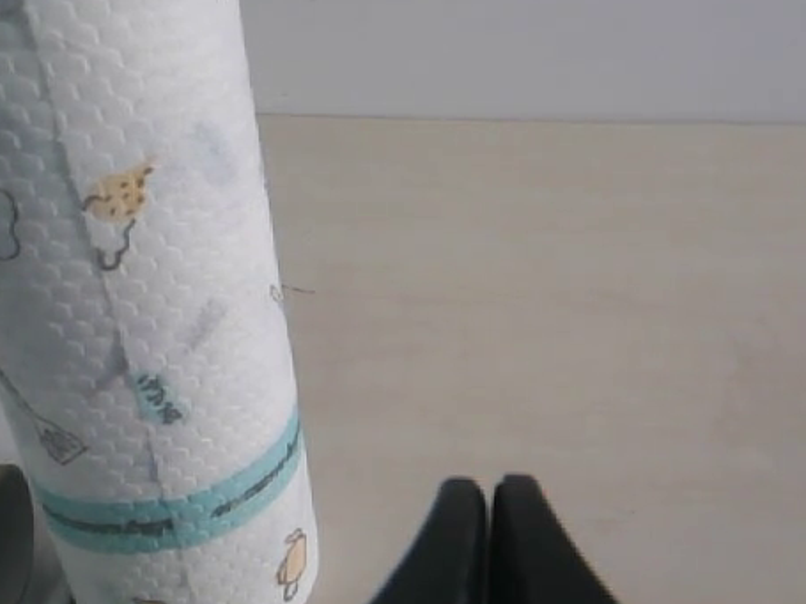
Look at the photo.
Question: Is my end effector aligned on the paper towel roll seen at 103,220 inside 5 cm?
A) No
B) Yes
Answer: A)

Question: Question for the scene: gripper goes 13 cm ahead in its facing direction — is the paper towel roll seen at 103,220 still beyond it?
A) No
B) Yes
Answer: A)

